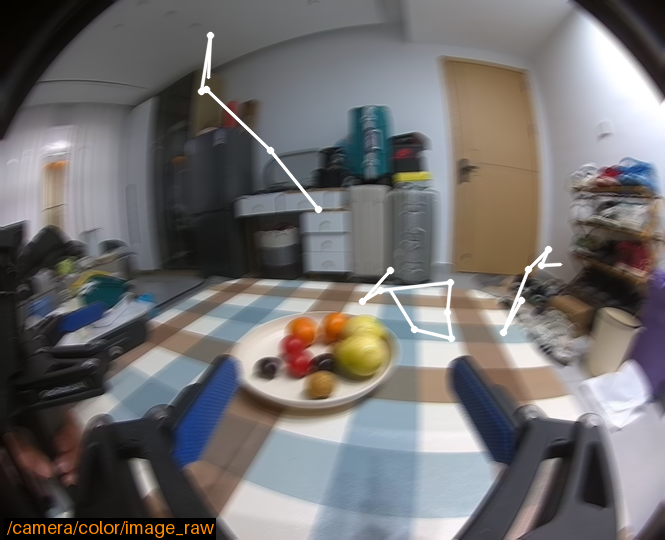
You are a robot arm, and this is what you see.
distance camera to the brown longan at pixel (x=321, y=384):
0.27m
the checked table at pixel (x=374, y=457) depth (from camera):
0.20m
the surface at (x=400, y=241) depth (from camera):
2.05m
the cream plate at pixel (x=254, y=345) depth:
0.36m
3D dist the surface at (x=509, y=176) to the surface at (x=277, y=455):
3.01m
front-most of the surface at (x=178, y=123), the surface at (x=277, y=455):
the surface at (x=277, y=455)
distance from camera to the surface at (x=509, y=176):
2.14m
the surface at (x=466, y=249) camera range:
2.48m
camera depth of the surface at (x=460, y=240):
2.46m
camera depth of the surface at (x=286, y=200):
2.17m
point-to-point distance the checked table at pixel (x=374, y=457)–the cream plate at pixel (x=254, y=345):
0.24m
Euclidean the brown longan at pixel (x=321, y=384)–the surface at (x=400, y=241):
1.92m
